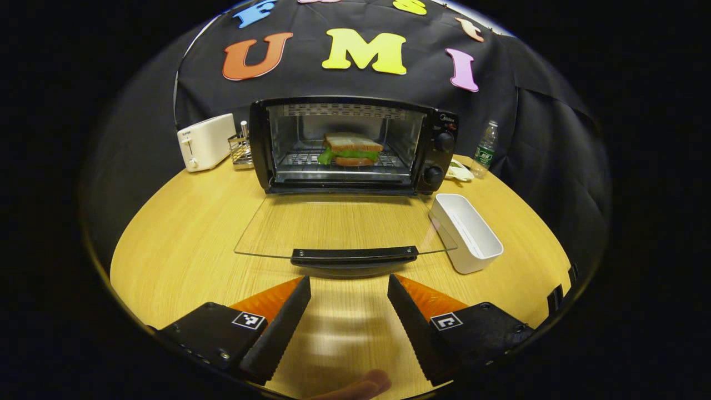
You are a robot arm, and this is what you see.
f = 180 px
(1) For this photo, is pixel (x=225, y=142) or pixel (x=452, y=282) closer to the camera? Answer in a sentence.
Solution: Of pixel (x=452, y=282) and pixel (x=225, y=142), the one nearer the lens is pixel (x=452, y=282).
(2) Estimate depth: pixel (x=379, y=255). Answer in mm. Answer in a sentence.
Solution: Pixel (x=379, y=255) appears at a camera distance of 172 millimetres.
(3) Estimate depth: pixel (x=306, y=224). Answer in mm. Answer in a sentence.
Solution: In this image, the depth of pixel (x=306, y=224) is roughly 250 millimetres.
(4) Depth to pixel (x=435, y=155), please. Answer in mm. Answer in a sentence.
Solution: Measured from the camera, pixel (x=435, y=155) is 265 millimetres away.
